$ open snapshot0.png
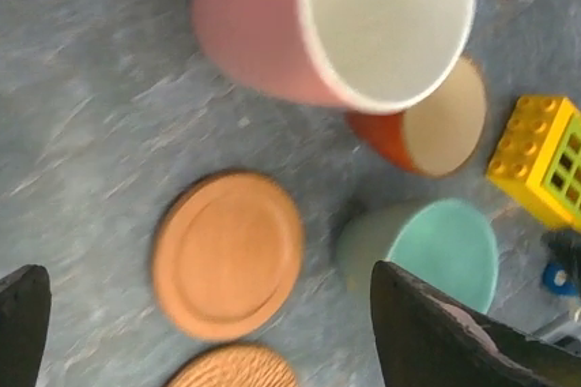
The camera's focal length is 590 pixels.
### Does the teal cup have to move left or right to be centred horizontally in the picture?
left

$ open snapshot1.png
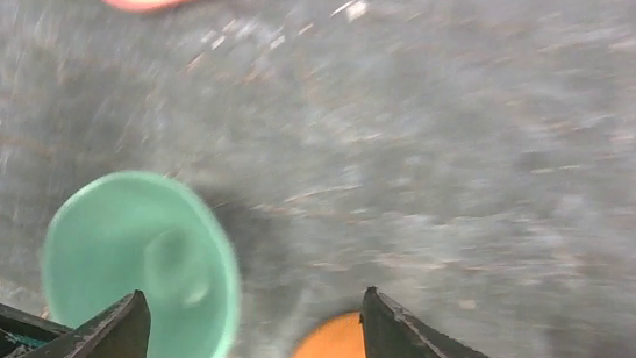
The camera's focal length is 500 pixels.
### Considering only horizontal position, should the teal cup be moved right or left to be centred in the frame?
right

